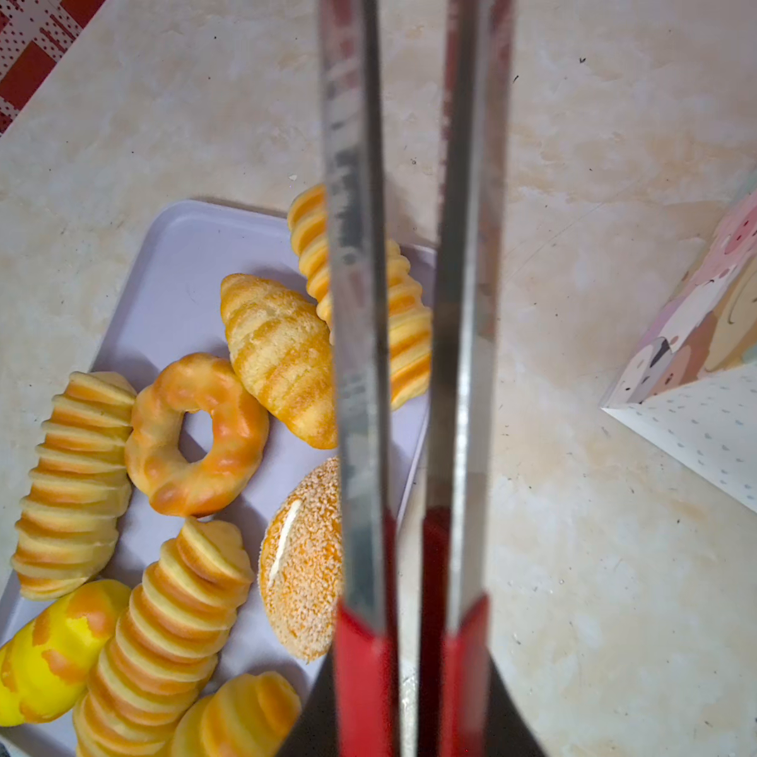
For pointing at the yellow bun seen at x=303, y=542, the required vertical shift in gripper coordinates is down.
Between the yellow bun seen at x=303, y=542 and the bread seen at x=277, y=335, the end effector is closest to the yellow bun.
